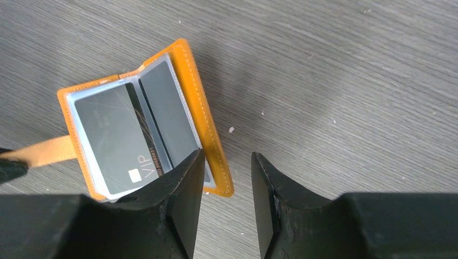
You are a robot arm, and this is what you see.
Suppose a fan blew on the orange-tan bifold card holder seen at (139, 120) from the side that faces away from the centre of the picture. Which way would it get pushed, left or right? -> Right
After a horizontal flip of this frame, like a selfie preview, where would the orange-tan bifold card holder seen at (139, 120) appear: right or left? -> Right
